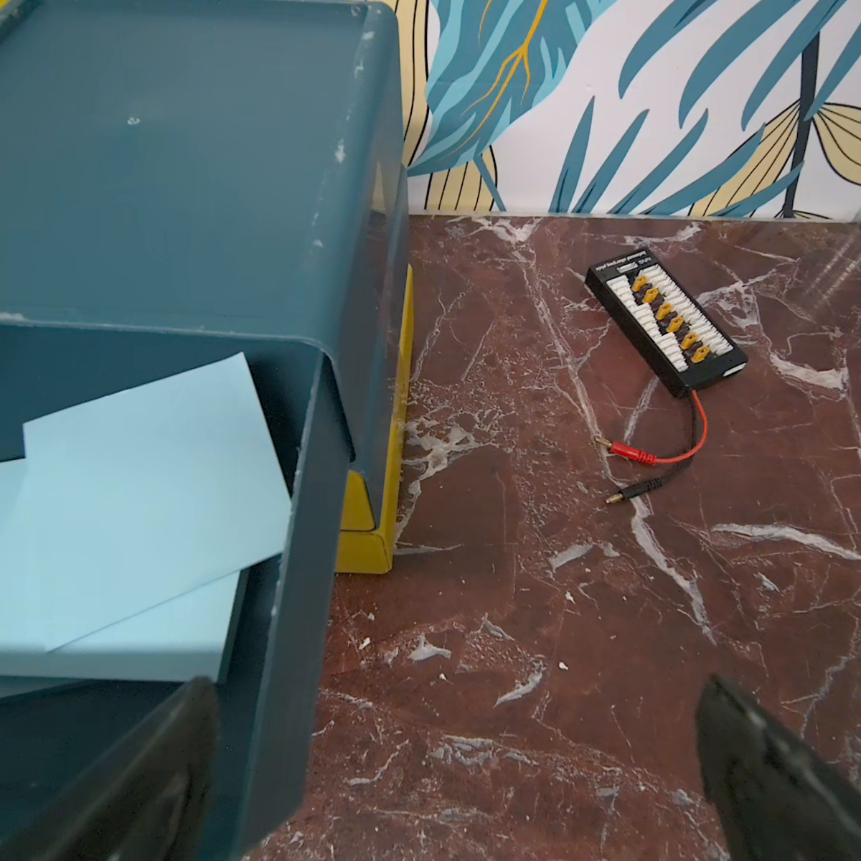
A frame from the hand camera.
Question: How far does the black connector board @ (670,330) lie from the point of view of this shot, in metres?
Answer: The camera is 0.423 metres from the black connector board @ (670,330).

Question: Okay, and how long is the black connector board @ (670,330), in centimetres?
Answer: 14.2 centimetres end to end.

